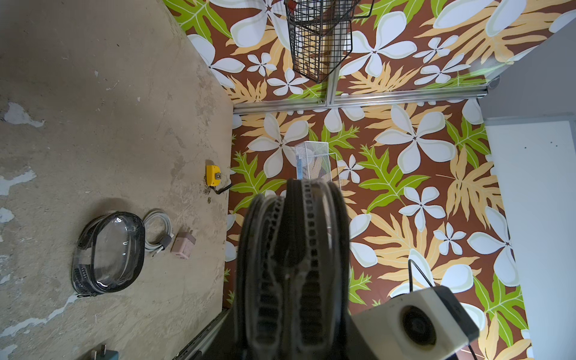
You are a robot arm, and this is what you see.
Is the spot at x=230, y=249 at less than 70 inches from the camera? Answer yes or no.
Yes

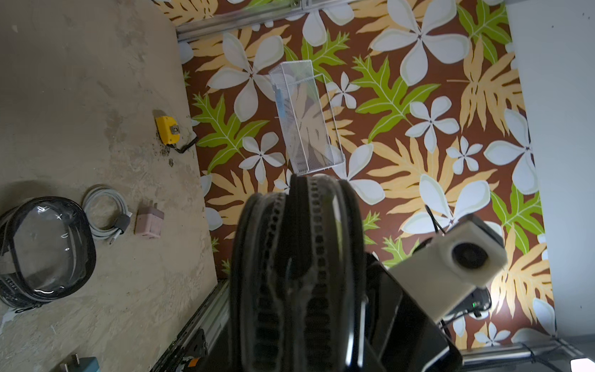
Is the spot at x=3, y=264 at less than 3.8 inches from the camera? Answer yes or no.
No

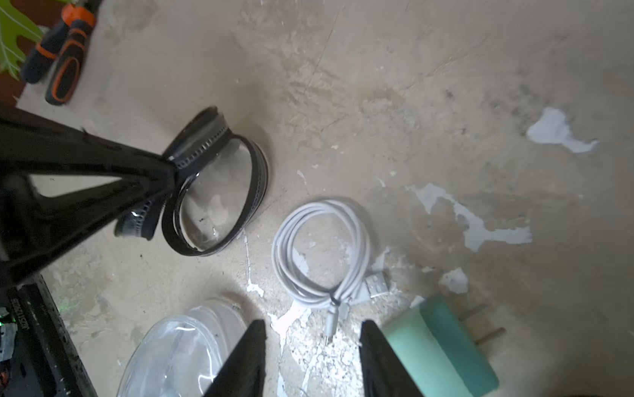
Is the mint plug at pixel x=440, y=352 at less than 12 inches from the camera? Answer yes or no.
Yes

